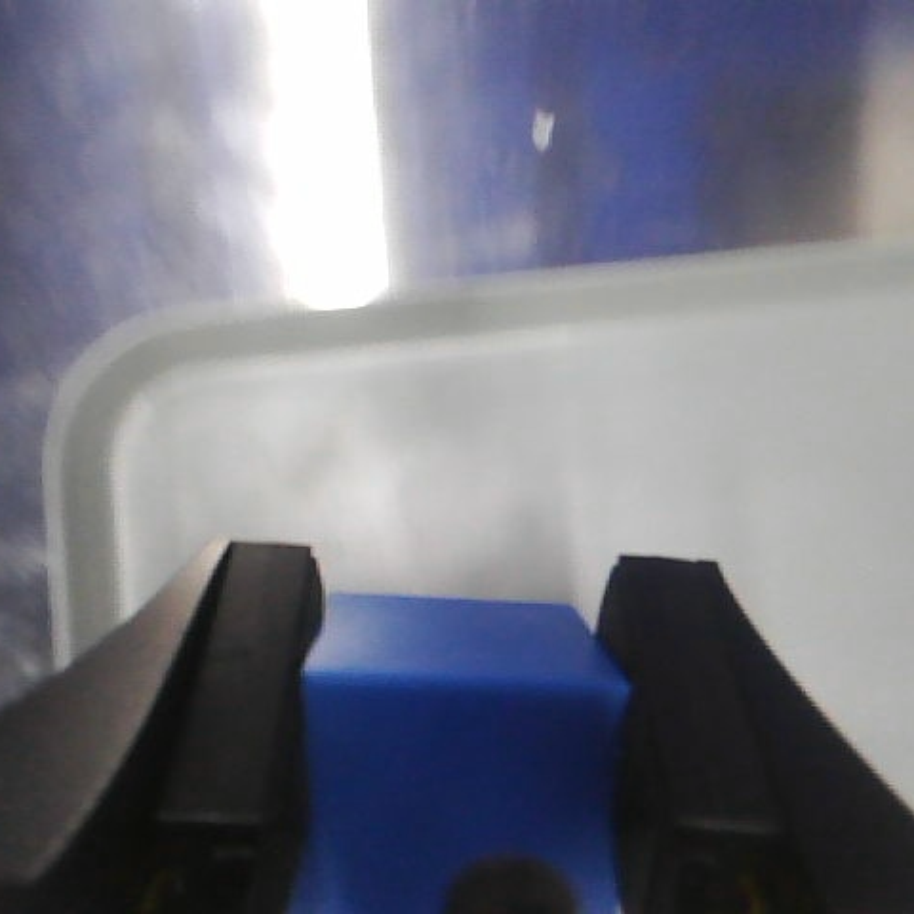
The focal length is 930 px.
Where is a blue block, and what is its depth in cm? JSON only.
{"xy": [461, 734], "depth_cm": 9.2}
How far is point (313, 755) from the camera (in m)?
0.092
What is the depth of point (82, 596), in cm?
21.2
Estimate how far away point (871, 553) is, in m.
0.240
